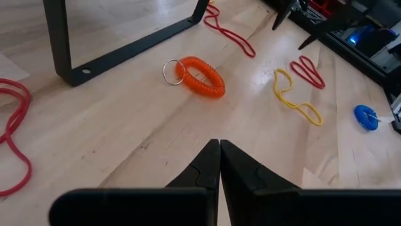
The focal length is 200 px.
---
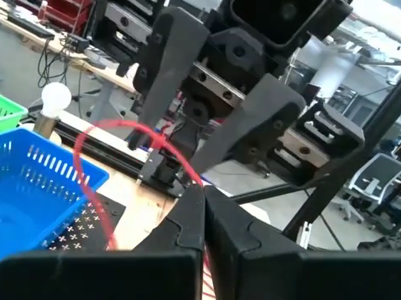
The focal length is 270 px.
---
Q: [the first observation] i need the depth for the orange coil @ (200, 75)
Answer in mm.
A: 227 mm
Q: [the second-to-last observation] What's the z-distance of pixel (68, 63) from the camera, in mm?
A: 137 mm
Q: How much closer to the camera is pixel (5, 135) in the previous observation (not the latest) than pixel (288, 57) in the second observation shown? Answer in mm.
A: 57 mm
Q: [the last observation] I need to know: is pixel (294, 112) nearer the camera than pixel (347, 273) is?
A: no
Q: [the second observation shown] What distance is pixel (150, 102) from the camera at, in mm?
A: 132 mm
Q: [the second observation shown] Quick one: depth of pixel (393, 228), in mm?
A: 3939 mm
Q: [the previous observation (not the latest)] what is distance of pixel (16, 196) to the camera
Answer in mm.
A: 105 mm
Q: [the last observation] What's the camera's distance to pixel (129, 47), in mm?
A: 185 mm
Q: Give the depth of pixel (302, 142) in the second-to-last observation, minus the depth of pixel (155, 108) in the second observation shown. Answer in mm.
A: 104 mm
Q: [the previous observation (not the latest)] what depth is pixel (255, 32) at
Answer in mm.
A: 368 mm
